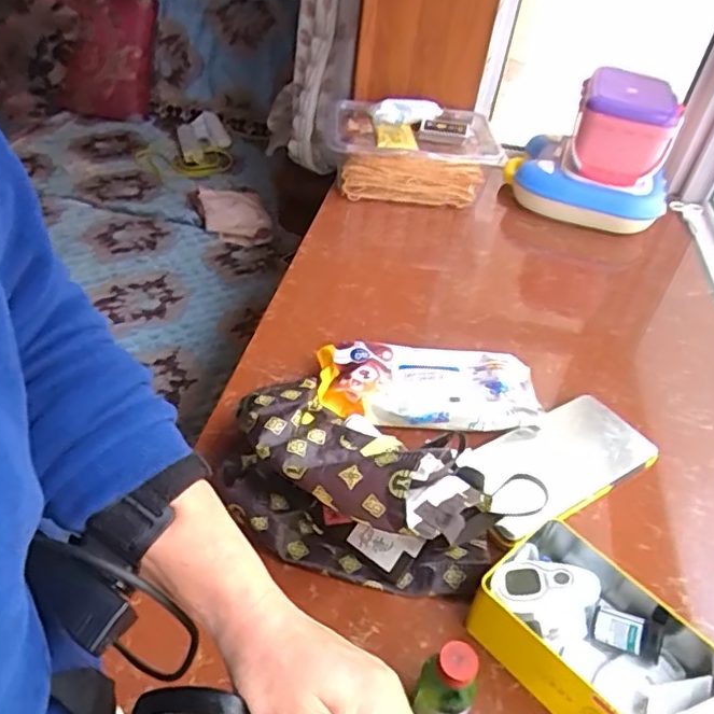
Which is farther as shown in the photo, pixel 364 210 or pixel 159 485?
pixel 364 210

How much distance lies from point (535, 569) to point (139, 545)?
1.277 ft

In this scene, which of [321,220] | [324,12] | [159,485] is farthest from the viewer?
[324,12]

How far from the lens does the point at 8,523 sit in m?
0.237

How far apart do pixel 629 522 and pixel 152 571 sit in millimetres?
571

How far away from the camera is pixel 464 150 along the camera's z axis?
121.7 centimetres

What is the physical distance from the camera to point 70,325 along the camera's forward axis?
1.153 ft

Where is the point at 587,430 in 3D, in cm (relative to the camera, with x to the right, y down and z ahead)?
(29.1, 9.2, 80.8)

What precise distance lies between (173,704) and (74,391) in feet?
0.544

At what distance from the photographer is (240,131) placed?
8.474 ft

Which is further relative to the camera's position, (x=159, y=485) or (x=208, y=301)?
(x=208, y=301)

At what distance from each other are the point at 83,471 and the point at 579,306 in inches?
37.26

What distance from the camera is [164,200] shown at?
6.516ft

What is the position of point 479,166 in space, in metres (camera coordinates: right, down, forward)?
(0.237, -0.369, 1.228)

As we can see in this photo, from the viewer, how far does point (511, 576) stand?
1.927ft

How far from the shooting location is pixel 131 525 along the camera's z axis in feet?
1.099

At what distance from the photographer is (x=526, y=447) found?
31.20 inches

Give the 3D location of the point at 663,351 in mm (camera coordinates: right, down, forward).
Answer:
(466, -8, 975)

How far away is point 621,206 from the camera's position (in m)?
1.270

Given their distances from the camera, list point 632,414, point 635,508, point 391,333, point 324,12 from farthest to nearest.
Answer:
point 324,12 → point 391,333 → point 632,414 → point 635,508

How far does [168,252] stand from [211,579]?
1.616 metres

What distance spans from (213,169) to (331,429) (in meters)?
1.874
